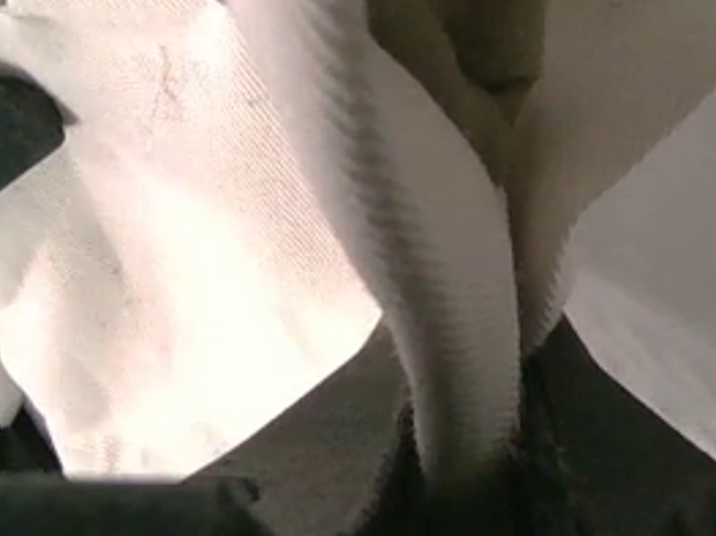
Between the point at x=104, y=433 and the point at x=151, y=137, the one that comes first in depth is the point at x=151, y=137.
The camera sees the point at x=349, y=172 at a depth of 7.4 cm.
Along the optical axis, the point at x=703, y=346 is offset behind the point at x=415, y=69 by 14.8 cm.
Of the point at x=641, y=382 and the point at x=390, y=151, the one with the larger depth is the point at x=641, y=382.
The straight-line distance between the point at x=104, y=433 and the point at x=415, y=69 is 15.3 cm.
